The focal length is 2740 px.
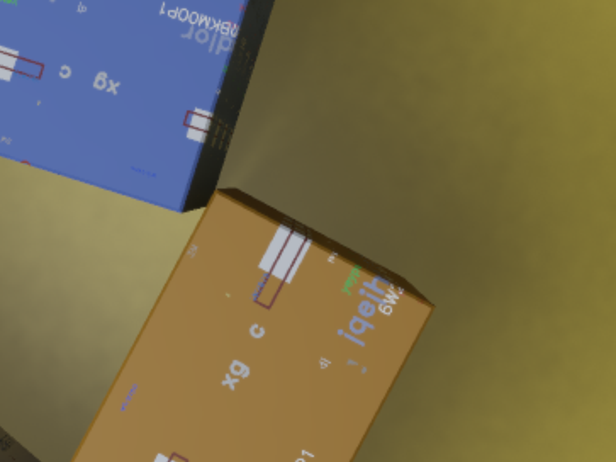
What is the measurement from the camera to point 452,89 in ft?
2.805

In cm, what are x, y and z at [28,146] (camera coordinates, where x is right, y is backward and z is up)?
(-6.6, -64.5, 2.0)

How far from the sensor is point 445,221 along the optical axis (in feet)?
2.807

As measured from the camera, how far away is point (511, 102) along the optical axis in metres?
0.855

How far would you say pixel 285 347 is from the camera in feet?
2.158

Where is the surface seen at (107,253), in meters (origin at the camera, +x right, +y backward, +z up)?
(-0.062, -0.855, -0.007)

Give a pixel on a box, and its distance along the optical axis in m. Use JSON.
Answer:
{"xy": [90, 24], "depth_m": 0.644}

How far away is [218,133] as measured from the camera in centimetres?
72.1

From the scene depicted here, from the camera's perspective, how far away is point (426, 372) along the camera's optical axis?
0.856 meters

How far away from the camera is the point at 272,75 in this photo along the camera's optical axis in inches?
33.65

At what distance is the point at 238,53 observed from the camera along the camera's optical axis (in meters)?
0.687
